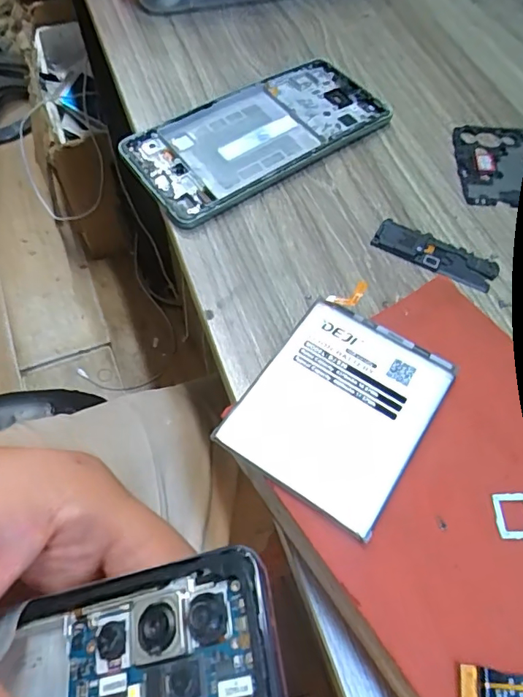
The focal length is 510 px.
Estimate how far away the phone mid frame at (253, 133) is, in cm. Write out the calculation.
Edge pixels: (146, 190), (352, 79)
True span ≈ 14.0 cm
Apparent span = √((352 - 146)² + (190 - 79)²) = 234 px
Distance = focal length · true span / apparent span = 510 · 14.0 / 234 = 30.5 cm
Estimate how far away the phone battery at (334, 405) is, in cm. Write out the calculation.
Edge pixels: (394, 332), (287, 491)
True span ≈ 7.0 cm
Apparent span = √((394 - 287)² + (491 - 332)²) = 192 px
Distance = focal length · true span / apparent span = 510 · 7.0 / 192 = 18.6 cm
